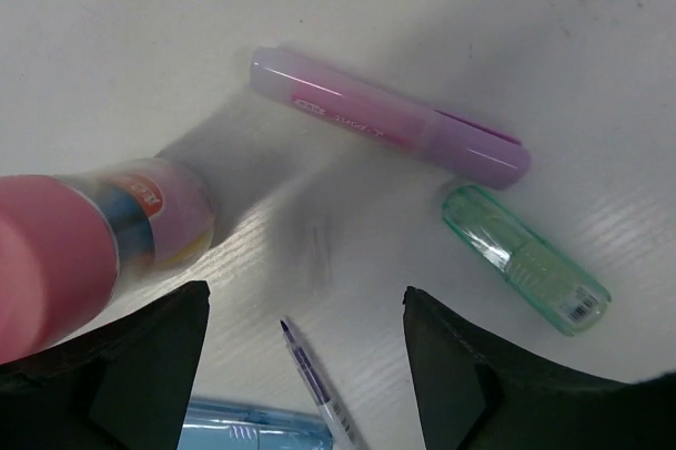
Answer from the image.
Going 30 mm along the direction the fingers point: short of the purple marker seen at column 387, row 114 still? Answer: Yep
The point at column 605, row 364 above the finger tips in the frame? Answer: Nope.
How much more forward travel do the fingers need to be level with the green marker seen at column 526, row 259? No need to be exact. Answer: 32 mm or so.
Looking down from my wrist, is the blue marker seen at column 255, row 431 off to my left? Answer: Yep
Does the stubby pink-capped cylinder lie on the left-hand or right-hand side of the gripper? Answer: Left, no doubt.
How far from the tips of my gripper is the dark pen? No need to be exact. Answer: That's about 92 mm.
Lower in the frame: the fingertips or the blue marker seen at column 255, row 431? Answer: In the frame, the blue marker seen at column 255, row 431 appears lower than the fingertips.
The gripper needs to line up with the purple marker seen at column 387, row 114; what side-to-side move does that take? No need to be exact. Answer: Should be 32 mm right.
